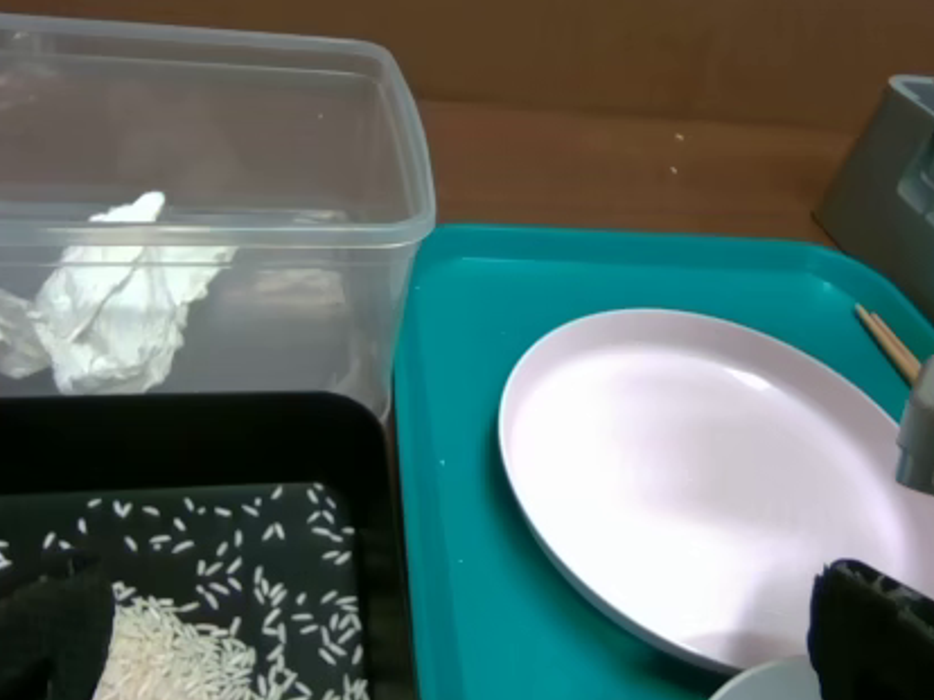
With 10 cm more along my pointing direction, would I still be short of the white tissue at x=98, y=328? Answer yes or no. yes
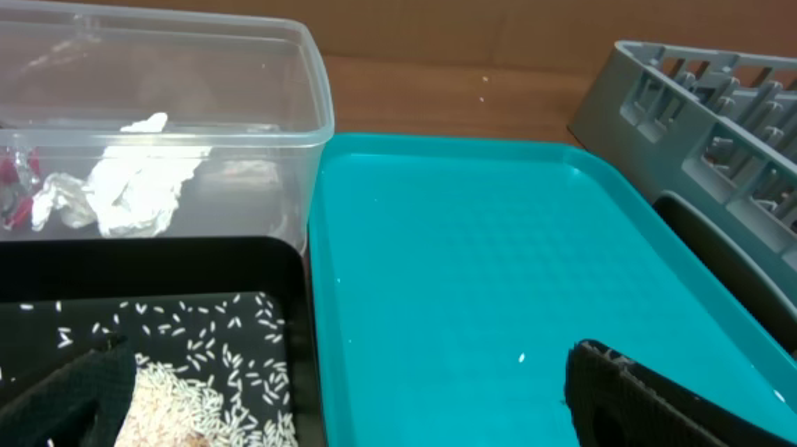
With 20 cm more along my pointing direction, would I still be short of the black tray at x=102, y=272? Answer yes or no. no
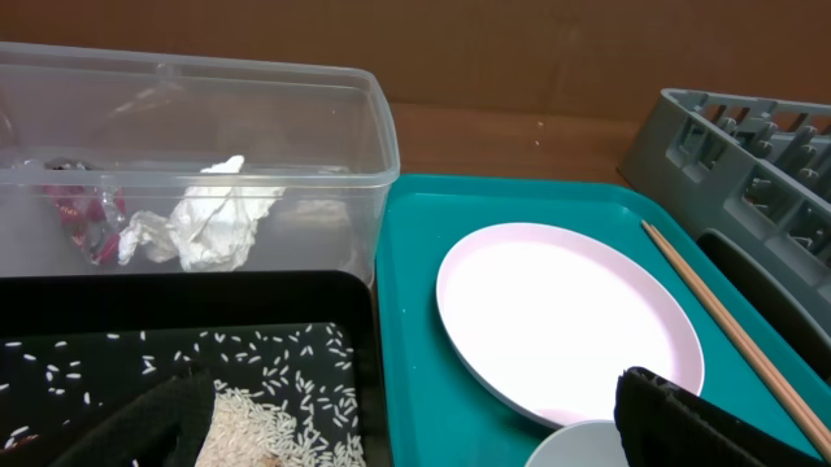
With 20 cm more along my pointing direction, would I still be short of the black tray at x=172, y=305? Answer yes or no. no
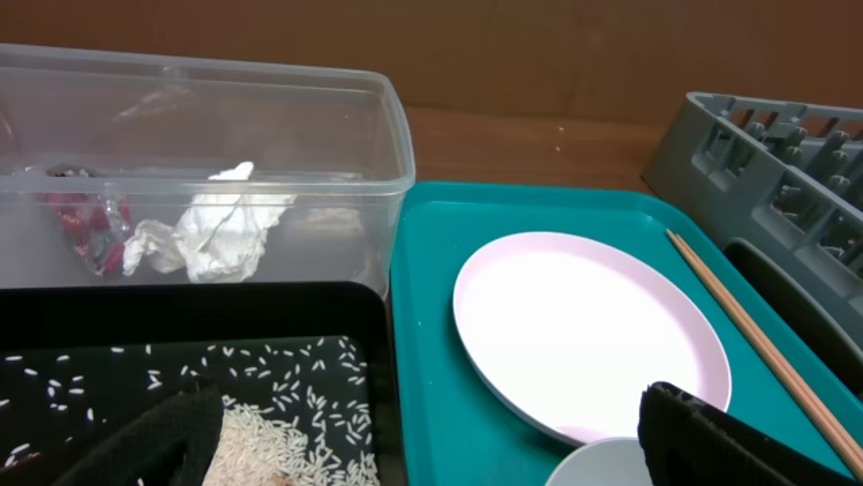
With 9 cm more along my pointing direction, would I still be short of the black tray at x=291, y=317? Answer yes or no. yes
